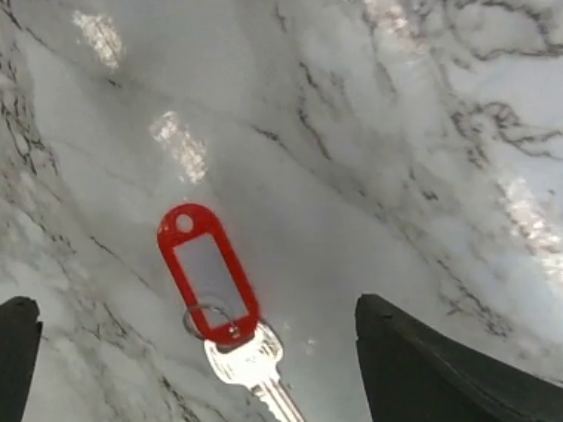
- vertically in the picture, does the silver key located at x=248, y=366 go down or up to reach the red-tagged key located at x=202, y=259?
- up
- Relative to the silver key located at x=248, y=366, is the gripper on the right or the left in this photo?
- left
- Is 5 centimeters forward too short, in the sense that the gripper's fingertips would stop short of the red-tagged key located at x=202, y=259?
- no
